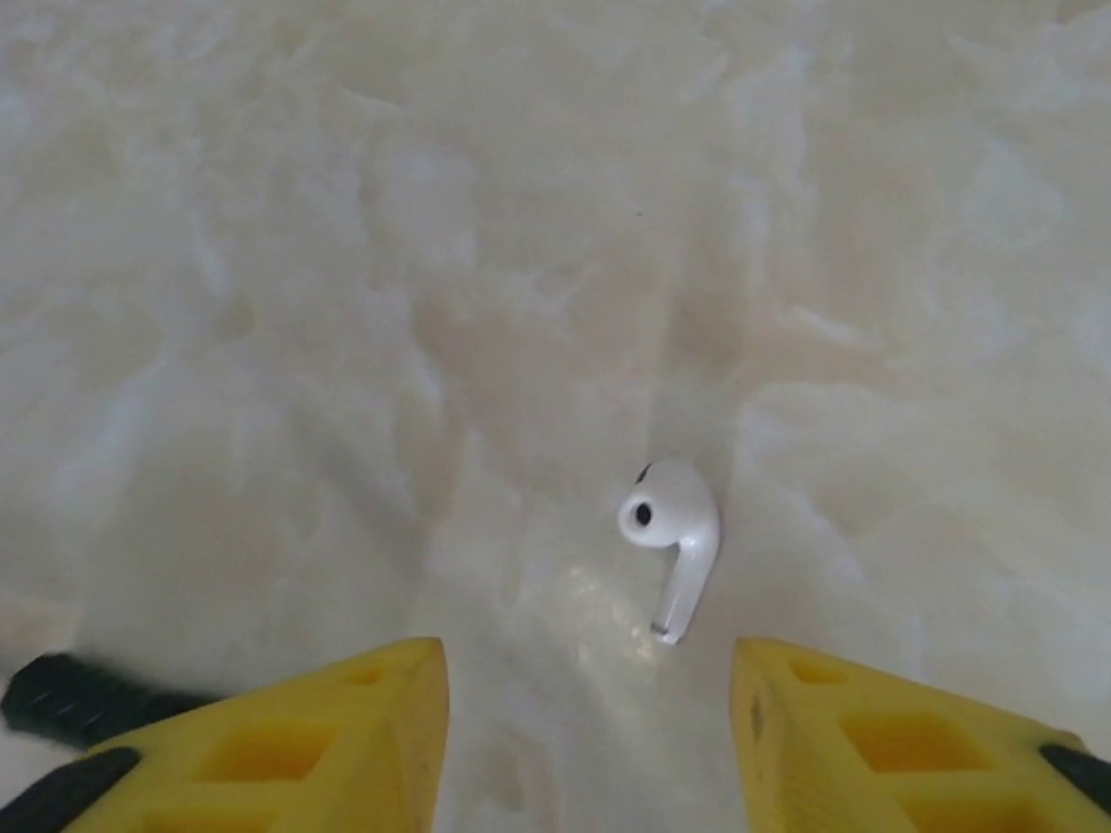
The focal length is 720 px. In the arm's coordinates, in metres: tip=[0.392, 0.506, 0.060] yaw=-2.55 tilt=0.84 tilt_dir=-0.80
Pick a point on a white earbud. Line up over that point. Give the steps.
White earbud: at (667, 512)
Spot straight below the gripper: (632, 677)
Gap right in the picture ≈ 0.010 m
Gap up in the picture ≈ 0.027 m
Picture right, in the arm's axes = (cos(yaw), sin(yaw)) = (cos(-2.55), sin(-2.55)) = (-0.830, -0.558)
Picture up, in the arm's axes = (-sin(yaw), cos(yaw)) = (0.558, -0.830)
Move = gap right × picture right + gap up × picture up = 0.010 × (-0.830, -0.558) + 0.027 × (0.558, -0.830) = (0.007, -0.028) m
Target = tip + move = (0.392, 0.506) + (0.007, -0.028) = (0.399, 0.478) m
Distance to move = √(0.007² + (-0.028)²) = 0.029 m
Already lined up (within 0.02 m)? 0.029 ≥ 0.02, so no
